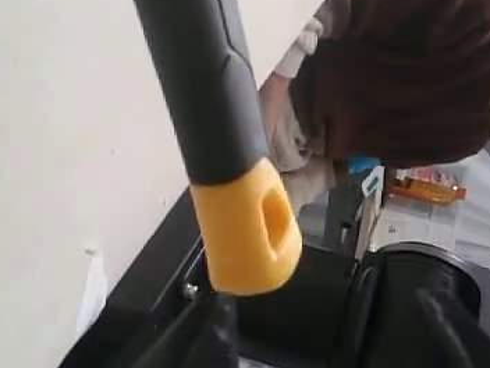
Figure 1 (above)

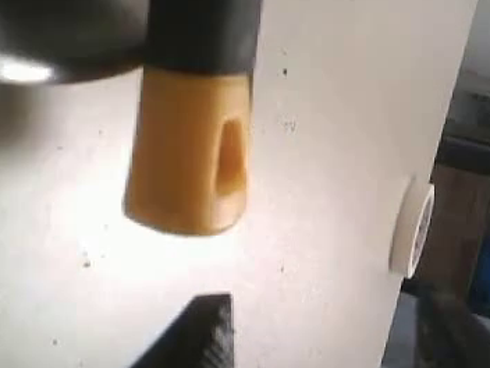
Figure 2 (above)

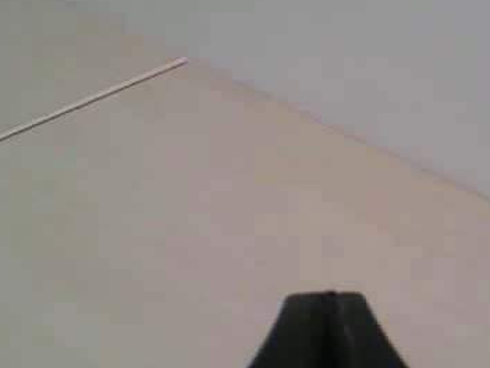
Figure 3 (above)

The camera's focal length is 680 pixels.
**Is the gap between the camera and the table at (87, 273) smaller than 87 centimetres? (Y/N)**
Y

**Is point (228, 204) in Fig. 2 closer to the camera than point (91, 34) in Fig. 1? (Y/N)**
Y

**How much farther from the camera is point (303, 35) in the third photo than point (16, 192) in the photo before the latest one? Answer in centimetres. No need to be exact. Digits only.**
53

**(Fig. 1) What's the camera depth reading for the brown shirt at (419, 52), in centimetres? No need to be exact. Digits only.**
100

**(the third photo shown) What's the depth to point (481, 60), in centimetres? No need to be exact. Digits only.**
61

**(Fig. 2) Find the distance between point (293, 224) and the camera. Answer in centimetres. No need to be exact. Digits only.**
34

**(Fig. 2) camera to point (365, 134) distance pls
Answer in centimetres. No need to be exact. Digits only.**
44

